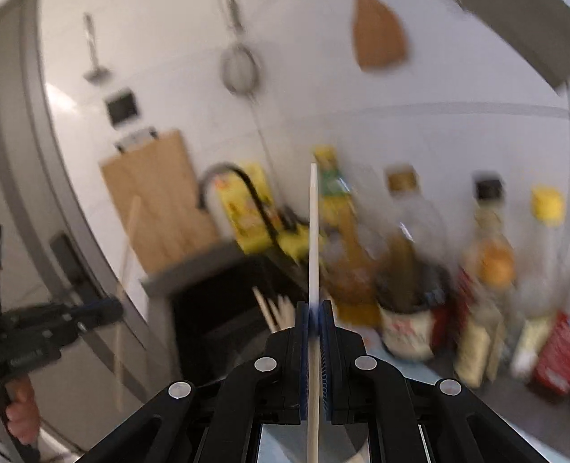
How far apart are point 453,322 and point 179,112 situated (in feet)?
2.72

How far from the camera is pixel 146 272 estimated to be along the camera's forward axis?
768 mm

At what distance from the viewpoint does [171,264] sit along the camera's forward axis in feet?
2.61

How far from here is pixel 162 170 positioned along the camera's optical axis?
28.38 inches

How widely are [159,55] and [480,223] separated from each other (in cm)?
87.1

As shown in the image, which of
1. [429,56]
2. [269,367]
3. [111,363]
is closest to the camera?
[269,367]

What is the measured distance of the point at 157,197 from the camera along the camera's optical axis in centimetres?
73.3

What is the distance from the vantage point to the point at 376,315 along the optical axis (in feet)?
1.33

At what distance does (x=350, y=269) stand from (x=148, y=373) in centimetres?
45.7

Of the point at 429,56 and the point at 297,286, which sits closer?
the point at 429,56

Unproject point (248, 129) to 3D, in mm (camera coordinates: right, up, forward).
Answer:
(-117, 317, 816)

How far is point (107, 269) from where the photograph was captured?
29.14 inches

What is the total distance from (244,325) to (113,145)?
67.5 centimetres

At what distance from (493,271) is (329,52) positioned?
406mm

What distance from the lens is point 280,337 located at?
0.09 metres

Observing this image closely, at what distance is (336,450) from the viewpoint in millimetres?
211

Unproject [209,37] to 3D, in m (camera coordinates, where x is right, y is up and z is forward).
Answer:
(-0.244, 0.599, 0.678)

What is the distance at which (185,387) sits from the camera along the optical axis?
0.220ft

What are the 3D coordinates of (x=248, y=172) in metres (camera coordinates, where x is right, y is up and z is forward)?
(-0.108, 0.175, 0.805)

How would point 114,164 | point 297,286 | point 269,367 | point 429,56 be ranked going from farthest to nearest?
point 114,164 → point 297,286 → point 429,56 → point 269,367

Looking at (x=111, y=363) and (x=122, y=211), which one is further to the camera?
(x=111, y=363)

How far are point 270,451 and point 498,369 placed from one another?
30.5 cm

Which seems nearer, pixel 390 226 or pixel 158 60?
pixel 390 226
